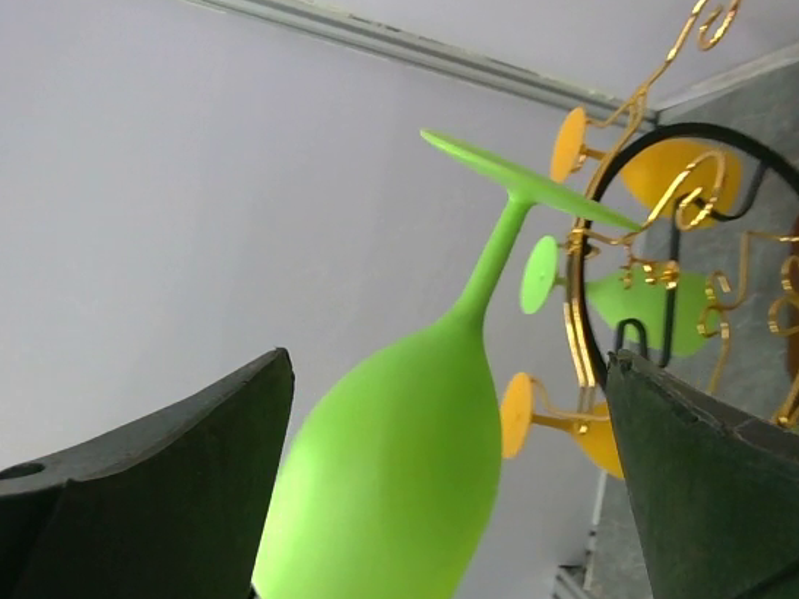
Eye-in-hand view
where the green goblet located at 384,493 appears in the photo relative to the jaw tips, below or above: Below.
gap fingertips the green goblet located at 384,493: 2.2 in.
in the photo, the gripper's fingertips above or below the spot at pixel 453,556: Above.
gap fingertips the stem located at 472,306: 1.9 in.
